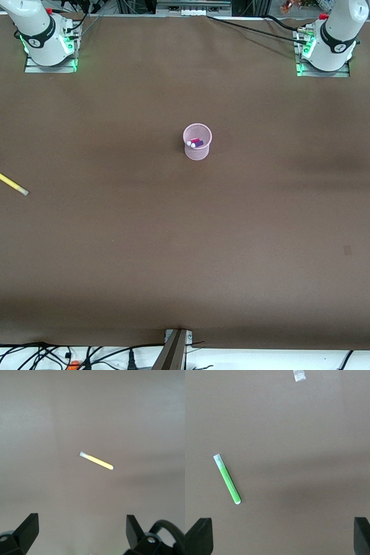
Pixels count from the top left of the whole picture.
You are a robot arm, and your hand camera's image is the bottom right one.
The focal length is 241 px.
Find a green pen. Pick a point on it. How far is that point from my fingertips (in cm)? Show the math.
Where the fingertips would meet: at (283, 522), depth ≈ 16.4 cm
Green pen: at (227, 479), depth ≈ 58.2 cm
Ahead = object depth − fingertip depth = 58.2 − 16.4 = 41.8 cm
Right of the fingertips ≈ -16.4 cm
Down from the fingertips ≈ 5.2 cm
Distance = √(ahead² + right² + down²) = √(41.8² + (-16.4)² + 5.2²) = 45.2 cm
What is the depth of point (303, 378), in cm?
54.9
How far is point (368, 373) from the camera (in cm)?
53.6
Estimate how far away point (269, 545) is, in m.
0.601
